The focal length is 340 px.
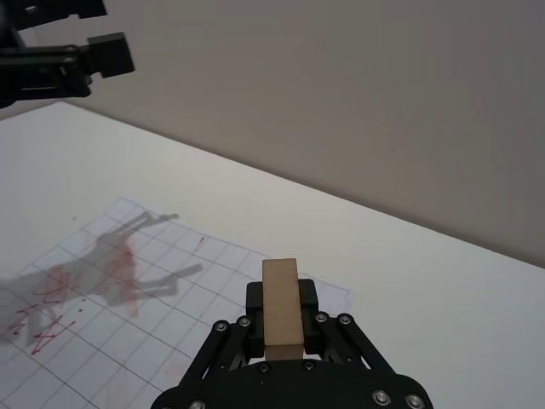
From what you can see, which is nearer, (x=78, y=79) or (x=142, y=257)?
(x=78, y=79)

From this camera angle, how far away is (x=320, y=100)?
35.6cm

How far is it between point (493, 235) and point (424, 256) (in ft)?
0.238

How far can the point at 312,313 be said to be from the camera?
0.485 feet

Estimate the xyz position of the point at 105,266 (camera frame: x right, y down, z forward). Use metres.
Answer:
(-0.171, 0.063, 0.337)

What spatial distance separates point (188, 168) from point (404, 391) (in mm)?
387

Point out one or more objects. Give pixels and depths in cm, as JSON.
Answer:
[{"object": "stamp", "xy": [281, 312], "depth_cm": 14.8}, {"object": "paper", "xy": [128, 281], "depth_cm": 32.4}]

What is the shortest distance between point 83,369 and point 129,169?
251 millimetres

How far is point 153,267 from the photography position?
1.093ft

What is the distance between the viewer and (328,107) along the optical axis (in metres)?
0.355

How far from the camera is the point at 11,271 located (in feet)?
1.115

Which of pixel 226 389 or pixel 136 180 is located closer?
pixel 226 389

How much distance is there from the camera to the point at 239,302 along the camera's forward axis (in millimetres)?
302

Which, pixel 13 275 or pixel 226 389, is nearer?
pixel 226 389

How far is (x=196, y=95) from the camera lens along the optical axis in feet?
1.455

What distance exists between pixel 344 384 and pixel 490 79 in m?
0.274

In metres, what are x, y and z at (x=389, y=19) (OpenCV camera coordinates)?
(0.098, -0.158, 0.282)

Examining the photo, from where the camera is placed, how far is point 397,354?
10.58 inches
